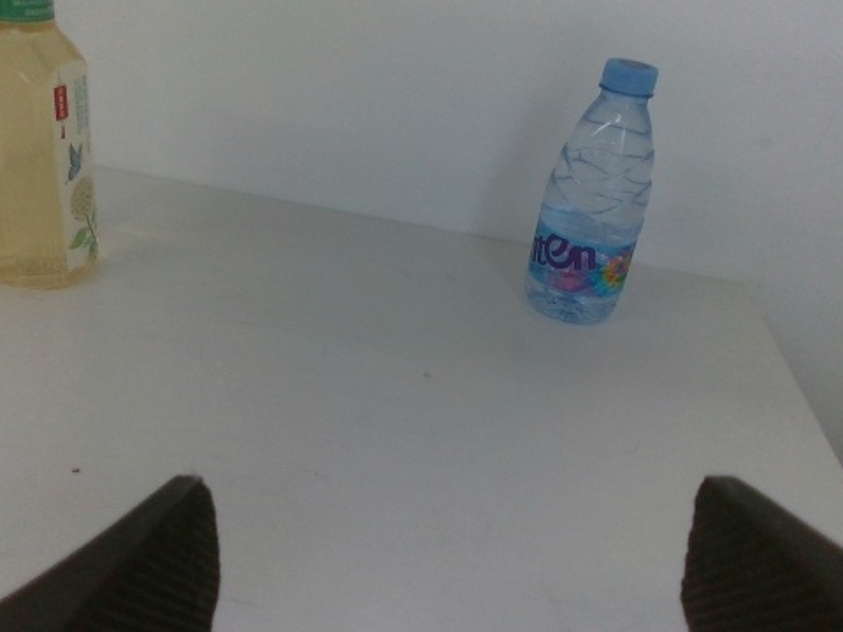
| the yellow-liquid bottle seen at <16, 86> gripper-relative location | left by 8.5 inches, then up by 1.5 inches, then forward by 13.1 inches |
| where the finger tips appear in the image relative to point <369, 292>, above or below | below |
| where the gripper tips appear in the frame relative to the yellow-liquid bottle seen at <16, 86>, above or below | below |
